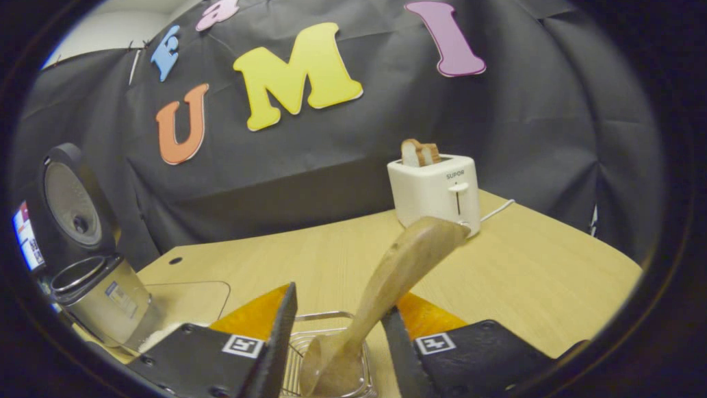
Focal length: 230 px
Input: In three-dimensional space, how far apart are the white toaster at [435, 191] and the spot at pixel [415, 268] in cm?
Output: 29.1 centimeters.
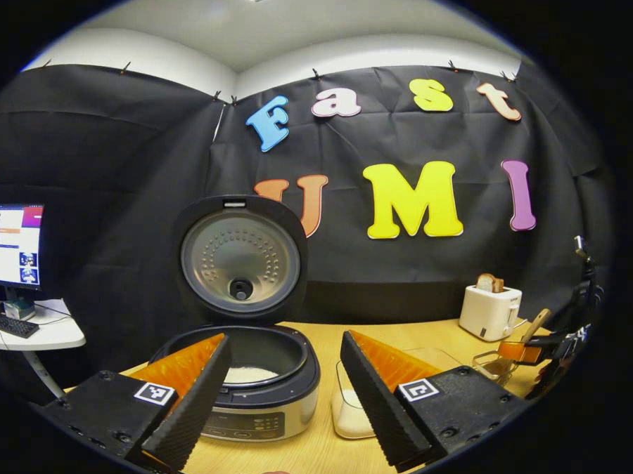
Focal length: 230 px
Input: In three-dimensional space, how far apart are the spot at pixel [452, 328] and the spot at pixel [207, 349] in cm?
Output: 71.7 centimeters.
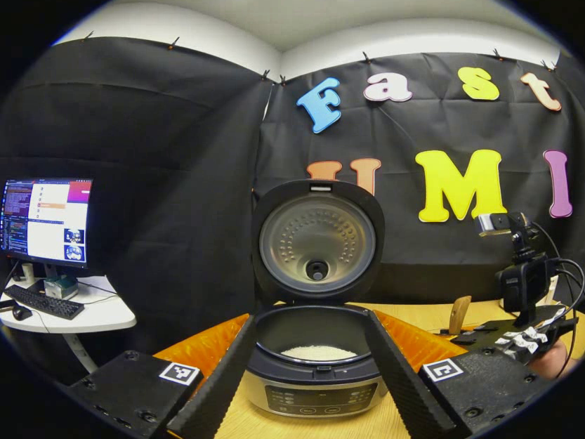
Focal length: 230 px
Input: In three-dimensional space, how far apart are the spot at pixel [437, 256] and the spot at pixel [198, 348] in cm?
Output: 74.8 centimeters.
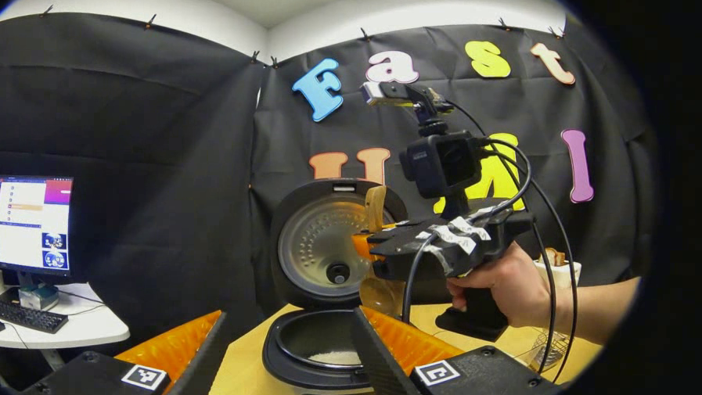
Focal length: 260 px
Input: In three-dimensional space, how far apart are the lid at [333, 241] and the spot at pixel [240, 168] in cm?
Output: 75.2 centimeters.
